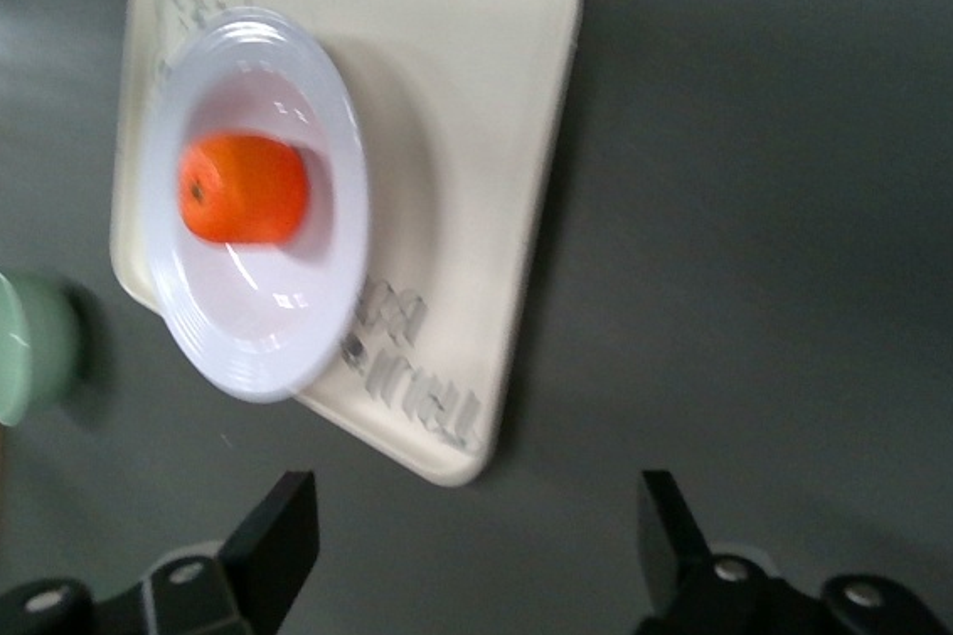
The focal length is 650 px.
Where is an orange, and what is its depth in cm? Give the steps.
Location: (241, 186)
Opposite edges: (179, 189), (308, 189)
Size in the image = 308 - 179 = 129 px
True size ≈ 6.9 cm
Distance from the camera = focal length * true size / size in the image = 650 * 6.9 / 129 = 34.8 cm
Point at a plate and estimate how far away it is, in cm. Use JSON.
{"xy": [325, 320], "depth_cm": 35.9}
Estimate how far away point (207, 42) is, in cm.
41.0
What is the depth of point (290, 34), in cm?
36.3
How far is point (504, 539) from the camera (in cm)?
32.6
